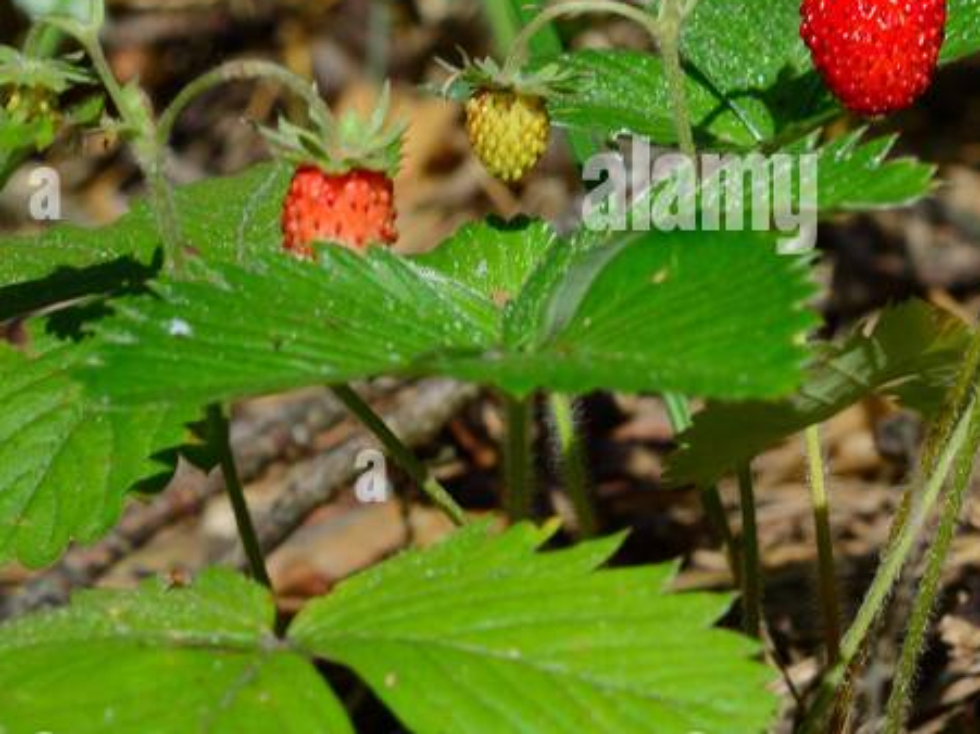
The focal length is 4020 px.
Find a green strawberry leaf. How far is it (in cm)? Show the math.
Pixel: (461, 328)
Endpoints: (74, 352), (811, 305)
Apparent size = √((811 - 74)² + (352 - 305)²) = 738 px
Actual size ≈ 5.9 cm
Distance = focal length · actual size / apparent size = 4020 · 5.9 / 738 = 32.1 cm
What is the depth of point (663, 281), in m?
0.326
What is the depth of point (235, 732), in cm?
30.7
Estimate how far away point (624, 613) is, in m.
0.316
